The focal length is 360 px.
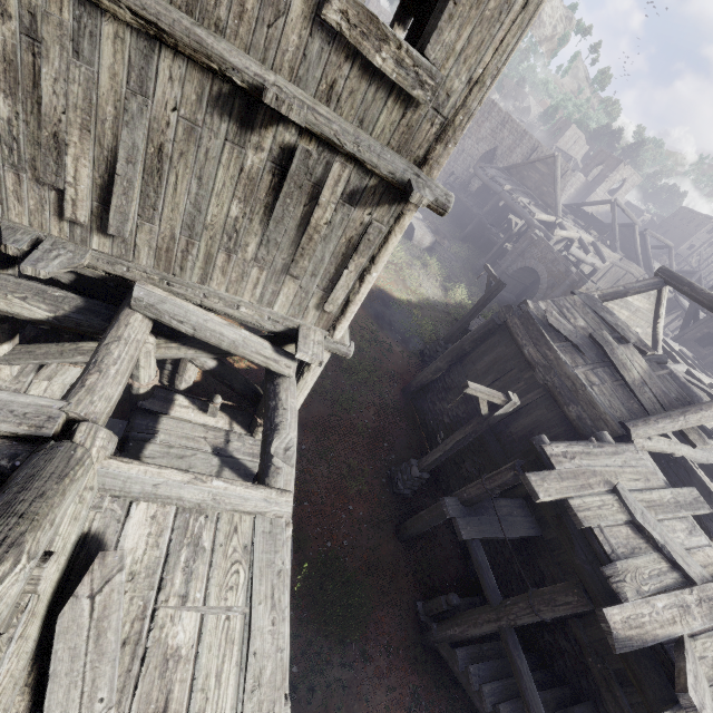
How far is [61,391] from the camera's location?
6184mm

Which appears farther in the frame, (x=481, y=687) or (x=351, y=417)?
(x=351, y=417)

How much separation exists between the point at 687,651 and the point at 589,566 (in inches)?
53.8

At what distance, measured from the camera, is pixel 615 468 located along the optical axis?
23.0ft

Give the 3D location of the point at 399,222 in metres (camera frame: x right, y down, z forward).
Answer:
(0.58, -1.82, 4.82)

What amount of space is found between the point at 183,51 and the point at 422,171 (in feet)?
8.98

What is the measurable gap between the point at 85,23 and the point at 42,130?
114cm

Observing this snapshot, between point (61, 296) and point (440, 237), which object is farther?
point (440, 237)

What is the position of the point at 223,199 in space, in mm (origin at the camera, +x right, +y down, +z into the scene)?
(-1641, -1929, 4395)

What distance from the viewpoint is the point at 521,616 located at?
6.65 metres

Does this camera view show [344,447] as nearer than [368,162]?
No

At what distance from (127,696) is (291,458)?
2931 mm

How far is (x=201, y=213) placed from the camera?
4469 mm

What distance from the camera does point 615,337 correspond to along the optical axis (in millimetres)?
10000

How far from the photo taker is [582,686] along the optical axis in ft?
24.4

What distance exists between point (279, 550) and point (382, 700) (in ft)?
19.8

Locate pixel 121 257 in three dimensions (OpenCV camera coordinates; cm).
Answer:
(-312, -131, 475)

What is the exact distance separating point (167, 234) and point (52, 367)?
3.76 metres

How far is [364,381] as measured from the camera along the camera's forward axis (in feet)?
44.7

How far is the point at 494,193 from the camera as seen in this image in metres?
32.2

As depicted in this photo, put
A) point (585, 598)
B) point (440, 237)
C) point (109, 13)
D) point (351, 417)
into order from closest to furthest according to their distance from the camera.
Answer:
point (109, 13)
point (585, 598)
point (351, 417)
point (440, 237)

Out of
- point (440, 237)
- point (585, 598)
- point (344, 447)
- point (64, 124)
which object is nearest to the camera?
point (64, 124)

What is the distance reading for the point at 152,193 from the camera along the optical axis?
167 inches
